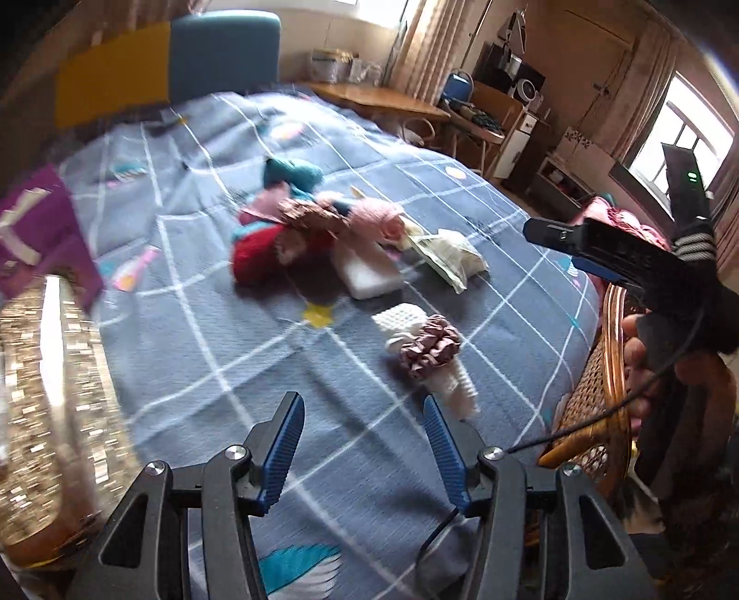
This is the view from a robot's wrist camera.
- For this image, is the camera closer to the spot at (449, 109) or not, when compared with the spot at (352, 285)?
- No
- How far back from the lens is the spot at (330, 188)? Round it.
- 39 cm
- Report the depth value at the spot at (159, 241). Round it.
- 25 cm
